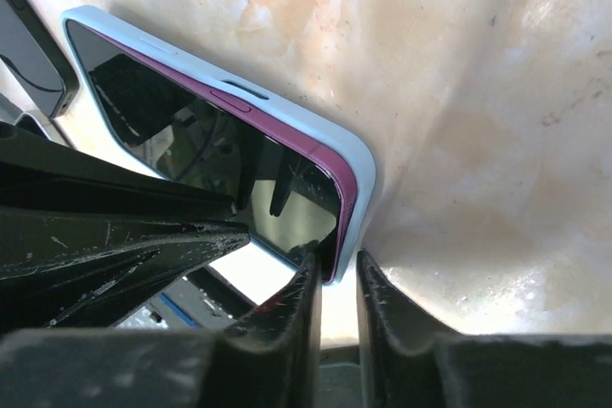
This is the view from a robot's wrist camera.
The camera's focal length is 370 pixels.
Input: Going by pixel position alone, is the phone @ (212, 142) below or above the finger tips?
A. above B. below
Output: A
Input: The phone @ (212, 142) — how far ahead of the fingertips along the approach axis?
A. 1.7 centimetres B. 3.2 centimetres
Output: B
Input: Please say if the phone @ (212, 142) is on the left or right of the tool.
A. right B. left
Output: B
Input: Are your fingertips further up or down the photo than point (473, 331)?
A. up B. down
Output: A
